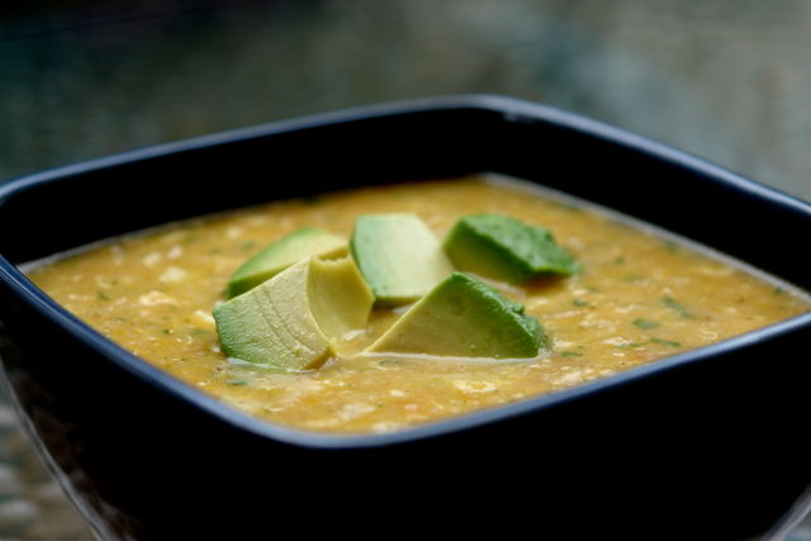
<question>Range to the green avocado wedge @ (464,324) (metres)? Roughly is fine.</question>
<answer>0.31</answer>
